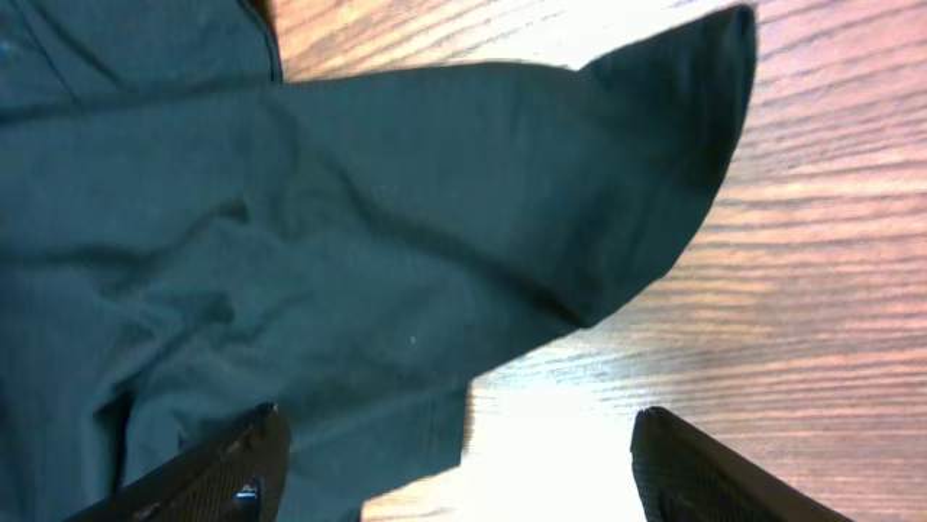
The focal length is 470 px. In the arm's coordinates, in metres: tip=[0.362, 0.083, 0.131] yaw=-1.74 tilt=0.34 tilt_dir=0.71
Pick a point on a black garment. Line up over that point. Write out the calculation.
Black garment: pixel (300, 245)
Where the gripper would land: (537, 274)
Offset right in the image ~ -0.129 m
Offset up in the image ~ 0.007 m
Image right, in the arm's axes = (cos(yaw), sin(yaw)) = (cos(-1.74), sin(-1.74)) = (-0.168, -0.986)
Image up, in the arm's axes = (-sin(yaw), cos(yaw)) = (0.986, -0.168)
Move = offset right * image right + offset up * image up = -0.129 * (-0.168, -0.986) + 0.007 * (0.986, -0.168) = (0.029, 0.126) m
New position = tip + move = (0.362, 0.083) + (0.029, 0.126) = (0.391, 0.209) m
Length of the move = sqrt(0.029**2 + 0.126**2) = 0.129 m
Lined up before the move (within 0.02 m)? 0.129 >= 0.02, so no
